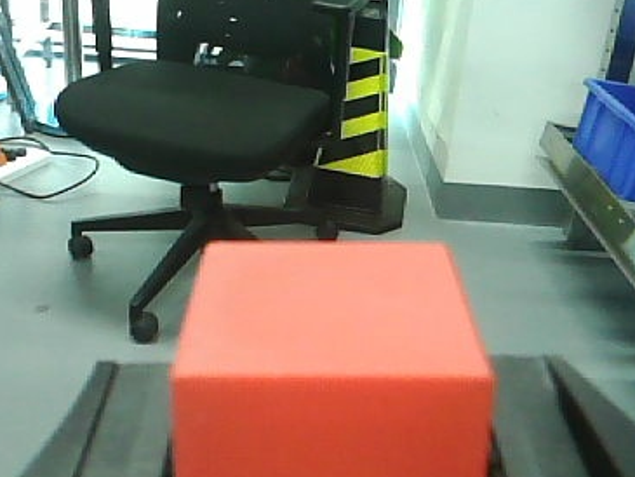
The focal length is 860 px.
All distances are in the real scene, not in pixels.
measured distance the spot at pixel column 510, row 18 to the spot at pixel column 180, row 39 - 82 cm.
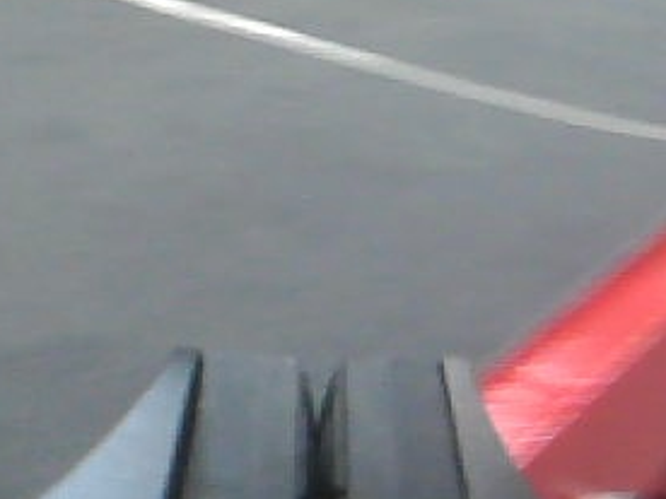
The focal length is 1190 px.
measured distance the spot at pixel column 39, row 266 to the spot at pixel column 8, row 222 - 5 cm.
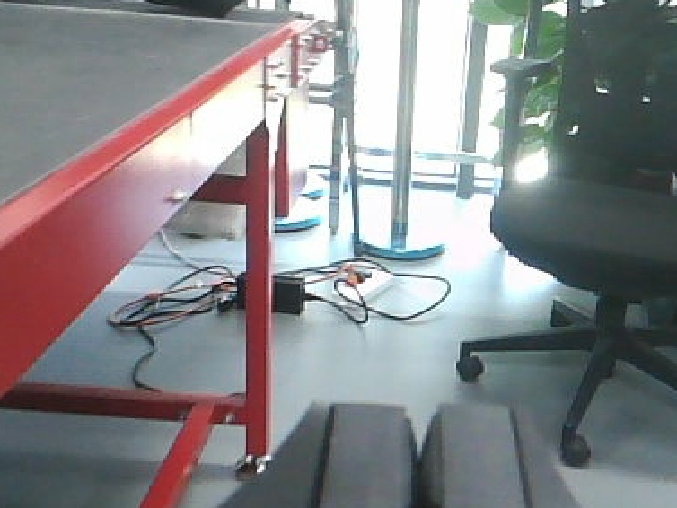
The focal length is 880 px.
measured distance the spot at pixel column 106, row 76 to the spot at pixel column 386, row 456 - 102 cm.
